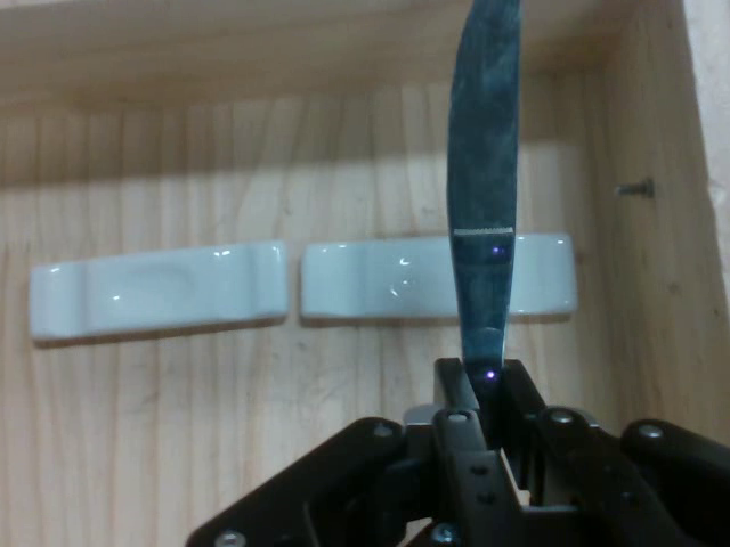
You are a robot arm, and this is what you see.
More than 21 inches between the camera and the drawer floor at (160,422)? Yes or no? no
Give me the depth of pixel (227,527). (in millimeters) 101 millimeters
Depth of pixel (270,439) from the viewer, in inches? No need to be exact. 11 inches
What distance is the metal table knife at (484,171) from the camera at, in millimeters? 173 millimeters
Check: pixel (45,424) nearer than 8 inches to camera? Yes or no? no
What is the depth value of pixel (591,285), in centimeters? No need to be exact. 29 centimeters
